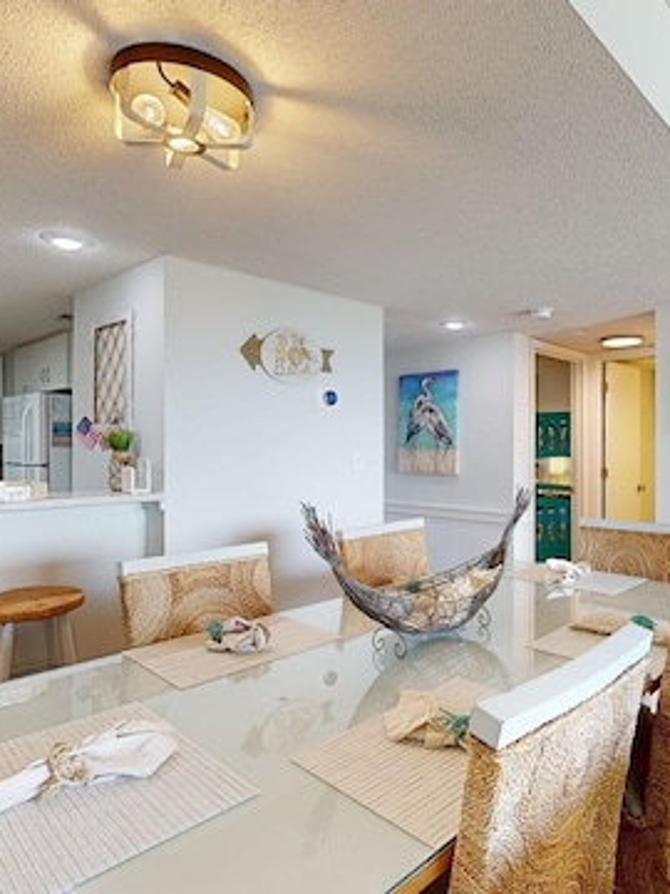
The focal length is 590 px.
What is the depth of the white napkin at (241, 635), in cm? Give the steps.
Edges: (204, 633), (270, 636)
True span ≈ 17.1 cm
Span in the image = √((270 - 204)² + (636 - 633)²) = 66 px
Distance from the camera = focal length · true span / span in the image = 590 · 17.1 / 66 = 152.9 cm
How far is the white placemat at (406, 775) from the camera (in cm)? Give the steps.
Edges: (306, 750), (450, 841)
True span ≈ 28.3 cm
Span in the image = √((450 - 306)² + (841 - 750)²) = 170 px
Distance from the camera = focal length · true span / span in the image = 590 · 28.3 / 170 = 98.2 cm
